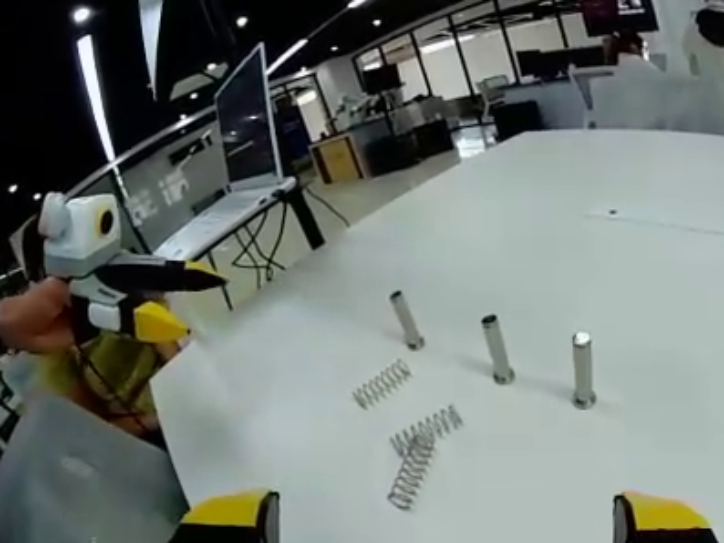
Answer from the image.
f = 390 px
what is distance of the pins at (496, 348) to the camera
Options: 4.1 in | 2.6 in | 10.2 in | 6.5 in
10.2 in
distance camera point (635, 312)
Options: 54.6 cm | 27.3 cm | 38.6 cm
27.3 cm
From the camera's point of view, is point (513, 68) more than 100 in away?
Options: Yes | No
Yes
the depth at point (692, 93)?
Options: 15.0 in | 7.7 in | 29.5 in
29.5 in
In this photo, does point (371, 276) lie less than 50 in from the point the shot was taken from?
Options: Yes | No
Yes
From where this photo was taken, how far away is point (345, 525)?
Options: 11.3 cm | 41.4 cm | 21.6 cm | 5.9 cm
21.6 cm
